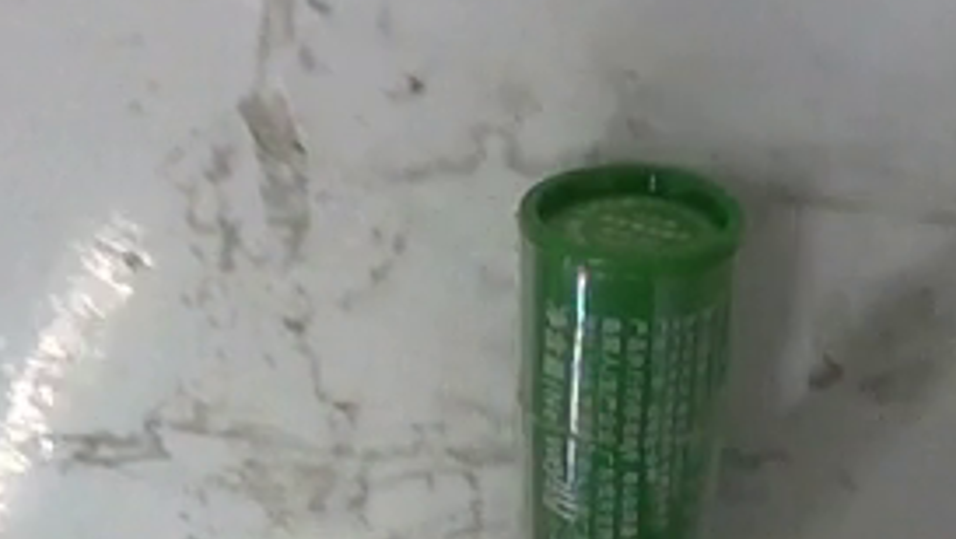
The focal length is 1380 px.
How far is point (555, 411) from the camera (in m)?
0.120
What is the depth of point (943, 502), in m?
0.136
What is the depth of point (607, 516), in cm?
12.5
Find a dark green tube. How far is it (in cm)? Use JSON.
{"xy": [628, 246], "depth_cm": 11.1}
